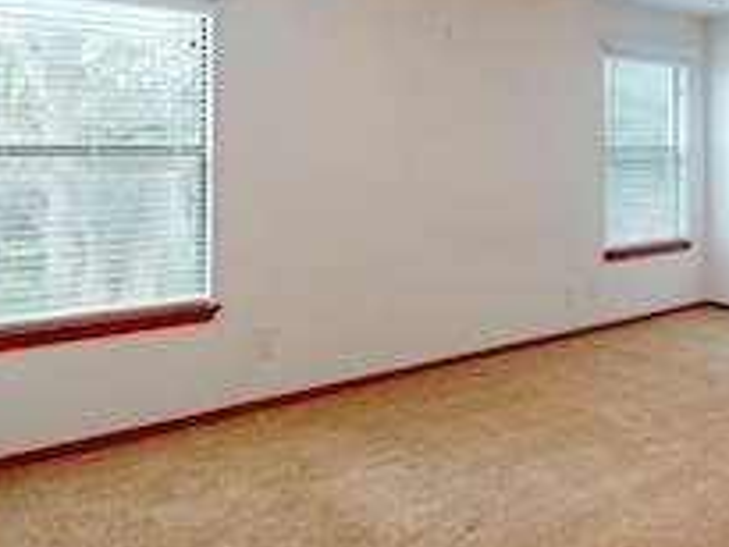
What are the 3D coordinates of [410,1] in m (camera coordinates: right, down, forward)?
(0.26, -1.51, 4.70)

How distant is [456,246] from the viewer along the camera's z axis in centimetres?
506

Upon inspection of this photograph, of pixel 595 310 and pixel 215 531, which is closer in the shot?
pixel 215 531

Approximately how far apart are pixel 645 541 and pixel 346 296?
234cm

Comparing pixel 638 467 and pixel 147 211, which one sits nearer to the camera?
pixel 638 467

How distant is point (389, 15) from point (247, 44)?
0.78 m

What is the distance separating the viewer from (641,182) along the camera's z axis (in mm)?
5840

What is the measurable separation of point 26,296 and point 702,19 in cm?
455

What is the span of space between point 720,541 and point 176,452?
7.69 ft

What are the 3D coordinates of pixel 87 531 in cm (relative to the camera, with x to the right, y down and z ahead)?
(-83, 82, 347)

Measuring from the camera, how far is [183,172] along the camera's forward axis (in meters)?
4.34

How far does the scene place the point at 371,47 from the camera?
464 cm

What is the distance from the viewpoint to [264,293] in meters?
4.55

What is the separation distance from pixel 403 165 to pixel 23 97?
5.73 ft

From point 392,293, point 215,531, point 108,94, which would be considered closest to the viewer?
point 215,531

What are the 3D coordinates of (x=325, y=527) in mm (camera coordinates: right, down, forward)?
(-70, 843, 3239)

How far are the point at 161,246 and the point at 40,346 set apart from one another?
1.93 feet

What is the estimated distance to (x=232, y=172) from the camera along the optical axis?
4405 millimetres

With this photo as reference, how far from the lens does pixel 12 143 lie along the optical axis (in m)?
4.02

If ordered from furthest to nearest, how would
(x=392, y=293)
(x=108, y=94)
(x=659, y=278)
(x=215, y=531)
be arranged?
(x=659, y=278), (x=392, y=293), (x=108, y=94), (x=215, y=531)

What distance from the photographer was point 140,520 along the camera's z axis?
3.50m

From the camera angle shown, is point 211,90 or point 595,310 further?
point 595,310

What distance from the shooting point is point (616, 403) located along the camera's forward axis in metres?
4.15
